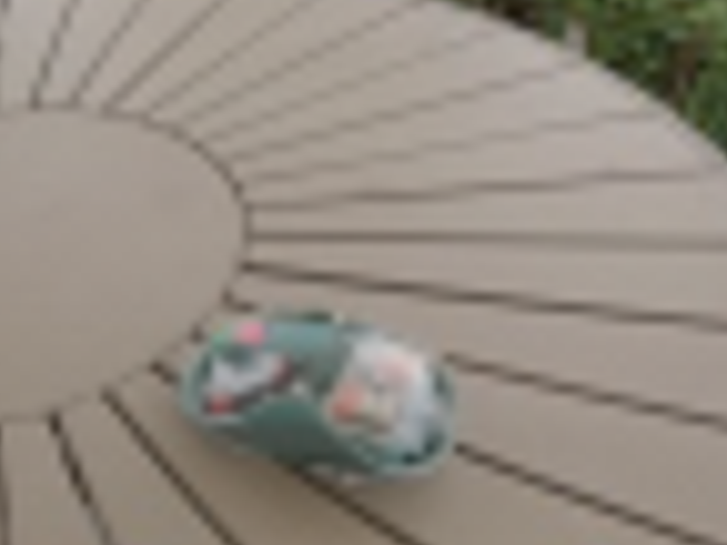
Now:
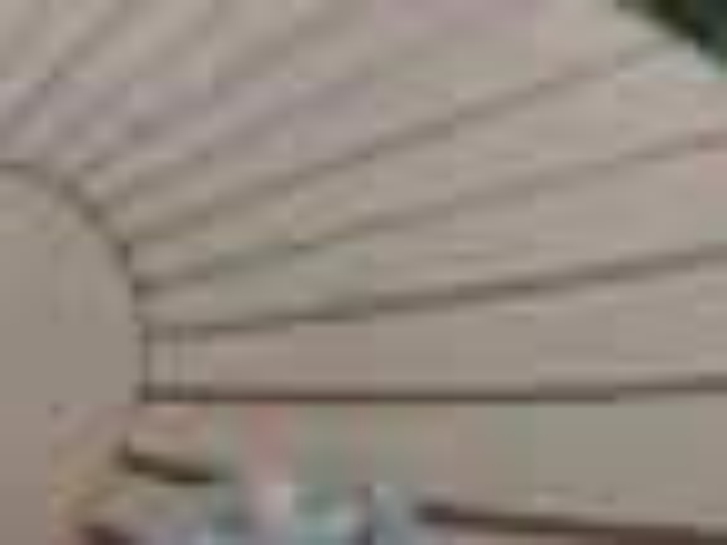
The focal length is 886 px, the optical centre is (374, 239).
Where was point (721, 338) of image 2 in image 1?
[617, 222]
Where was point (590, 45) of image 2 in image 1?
[529, 63]
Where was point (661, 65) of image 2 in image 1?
[579, 76]
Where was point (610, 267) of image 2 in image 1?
[544, 184]
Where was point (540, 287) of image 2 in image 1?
[499, 191]
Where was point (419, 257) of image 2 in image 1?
[420, 174]
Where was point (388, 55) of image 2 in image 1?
[387, 64]
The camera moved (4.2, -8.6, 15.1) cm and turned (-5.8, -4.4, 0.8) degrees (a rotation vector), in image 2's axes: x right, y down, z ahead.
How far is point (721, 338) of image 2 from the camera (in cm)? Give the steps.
In image 1: (617, 222)
Lens distortion: too large to triangulate
Depth by eye ≈ 27.0 cm
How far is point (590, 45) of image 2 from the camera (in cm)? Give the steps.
In image 1: (529, 63)
Lens distortion: too large to triangulate
Depth by eye ≈ 41.0 cm
